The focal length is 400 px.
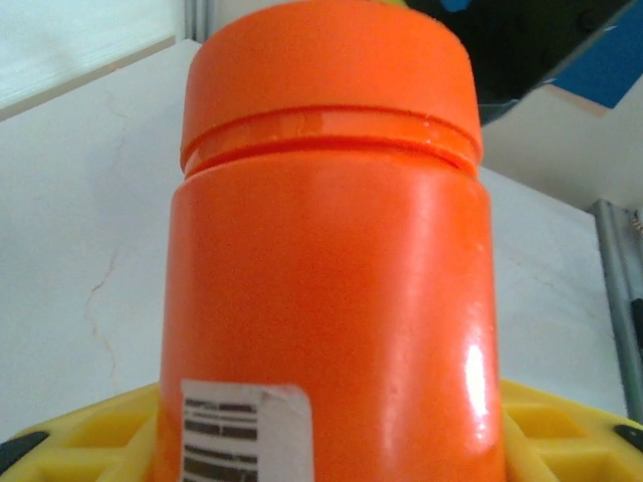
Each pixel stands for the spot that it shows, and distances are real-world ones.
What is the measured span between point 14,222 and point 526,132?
0.659m

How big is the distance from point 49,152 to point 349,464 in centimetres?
48.4

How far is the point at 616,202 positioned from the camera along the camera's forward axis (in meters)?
0.620

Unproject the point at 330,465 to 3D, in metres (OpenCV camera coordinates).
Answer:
(0.001, 0.027, 0.047)

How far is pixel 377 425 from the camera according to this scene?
0.048m

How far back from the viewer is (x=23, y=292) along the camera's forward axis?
0.309 m

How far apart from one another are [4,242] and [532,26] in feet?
1.326

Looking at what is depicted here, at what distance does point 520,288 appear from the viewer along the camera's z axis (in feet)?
1.461

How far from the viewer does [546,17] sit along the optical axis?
0.425 ft

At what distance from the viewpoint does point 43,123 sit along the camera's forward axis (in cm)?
44.2

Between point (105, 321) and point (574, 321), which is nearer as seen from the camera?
point (105, 321)

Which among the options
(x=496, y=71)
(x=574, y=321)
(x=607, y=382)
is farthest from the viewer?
(x=574, y=321)

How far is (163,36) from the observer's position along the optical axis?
637 millimetres

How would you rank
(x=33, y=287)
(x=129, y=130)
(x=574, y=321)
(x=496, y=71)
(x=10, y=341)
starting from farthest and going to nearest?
(x=129, y=130) → (x=574, y=321) → (x=33, y=287) → (x=10, y=341) → (x=496, y=71)

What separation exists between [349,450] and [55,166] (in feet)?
1.521

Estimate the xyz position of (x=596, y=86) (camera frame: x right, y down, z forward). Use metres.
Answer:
(0.376, -0.211, 0.536)

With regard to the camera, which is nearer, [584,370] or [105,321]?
[105,321]

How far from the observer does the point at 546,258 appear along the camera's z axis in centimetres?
49.1

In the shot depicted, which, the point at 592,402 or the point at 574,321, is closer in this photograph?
the point at 592,402

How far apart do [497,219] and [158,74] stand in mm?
515

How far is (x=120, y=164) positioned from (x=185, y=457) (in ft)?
1.445

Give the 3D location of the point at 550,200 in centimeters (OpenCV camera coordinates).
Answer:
(34.0, -6.0, 58.4)

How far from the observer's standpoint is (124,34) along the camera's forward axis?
0.561 metres
